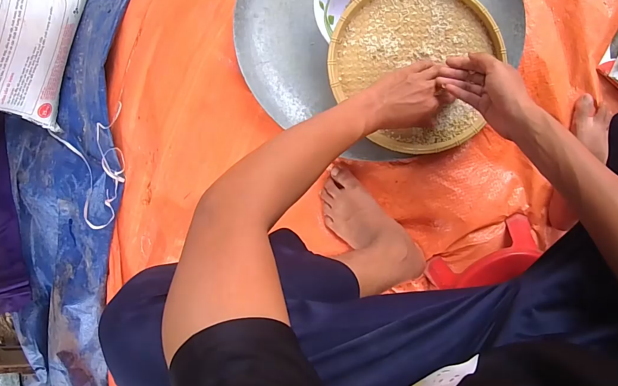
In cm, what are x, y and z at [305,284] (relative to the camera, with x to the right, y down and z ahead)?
(-0.4, 9.3, 36.4)

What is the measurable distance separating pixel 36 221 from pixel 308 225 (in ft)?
2.814

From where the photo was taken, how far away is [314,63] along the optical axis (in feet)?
2.051

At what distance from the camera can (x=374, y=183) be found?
62.2 cm

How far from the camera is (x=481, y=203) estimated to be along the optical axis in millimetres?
567

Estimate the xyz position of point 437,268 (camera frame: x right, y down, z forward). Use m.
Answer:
(0.217, 0.129, 0.585)

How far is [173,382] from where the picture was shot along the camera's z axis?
0.190 metres

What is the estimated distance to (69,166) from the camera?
2.774 feet

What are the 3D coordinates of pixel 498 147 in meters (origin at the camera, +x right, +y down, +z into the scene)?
(0.322, -0.078, 0.563)

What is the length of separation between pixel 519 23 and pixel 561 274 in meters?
0.400

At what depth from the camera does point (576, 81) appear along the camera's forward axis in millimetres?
487

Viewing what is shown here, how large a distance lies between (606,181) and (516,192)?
0.305m

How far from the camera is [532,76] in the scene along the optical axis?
506 mm

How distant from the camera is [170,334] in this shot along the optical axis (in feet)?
0.716

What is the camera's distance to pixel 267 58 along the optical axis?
624 millimetres

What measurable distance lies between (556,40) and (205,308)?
647mm

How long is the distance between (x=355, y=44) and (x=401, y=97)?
127mm

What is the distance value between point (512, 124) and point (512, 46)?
0.237 metres
